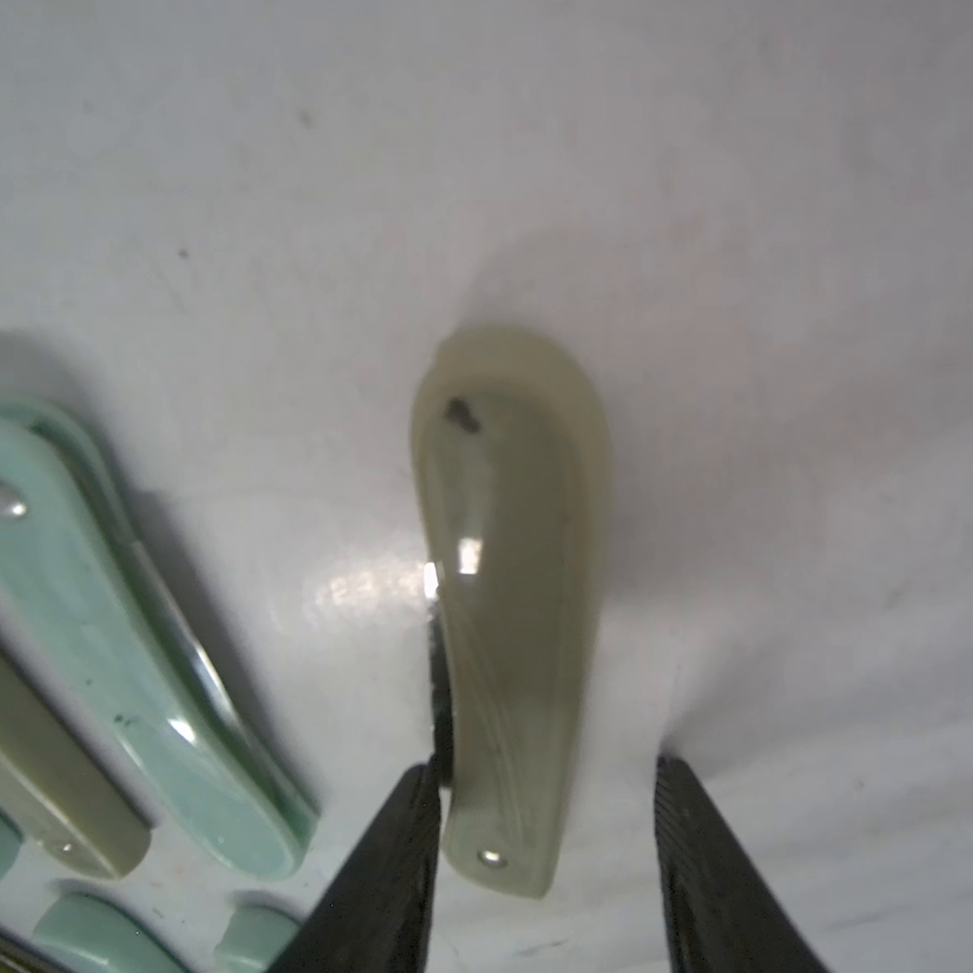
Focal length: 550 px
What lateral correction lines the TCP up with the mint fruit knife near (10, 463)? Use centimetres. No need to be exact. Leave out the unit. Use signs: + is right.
-7
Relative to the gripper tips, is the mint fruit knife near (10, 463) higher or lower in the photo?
higher
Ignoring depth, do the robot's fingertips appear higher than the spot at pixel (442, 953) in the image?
yes
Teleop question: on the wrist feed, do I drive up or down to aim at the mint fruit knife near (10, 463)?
up
